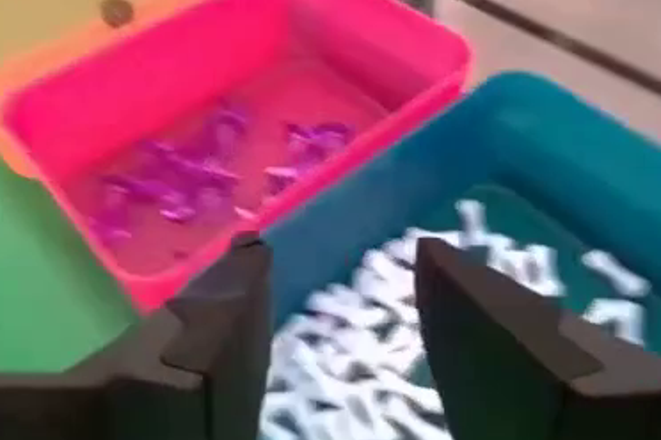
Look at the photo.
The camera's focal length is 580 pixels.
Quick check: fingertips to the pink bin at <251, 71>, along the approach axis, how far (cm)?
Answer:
23.6 cm
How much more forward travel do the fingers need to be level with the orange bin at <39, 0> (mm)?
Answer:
276 mm
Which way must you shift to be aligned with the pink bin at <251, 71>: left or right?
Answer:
Left
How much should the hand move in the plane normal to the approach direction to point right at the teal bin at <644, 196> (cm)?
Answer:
13.0 cm to the right / 3.8 cm down
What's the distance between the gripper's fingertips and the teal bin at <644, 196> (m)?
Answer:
0.177 m
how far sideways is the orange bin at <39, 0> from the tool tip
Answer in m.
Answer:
0.168 m to the left
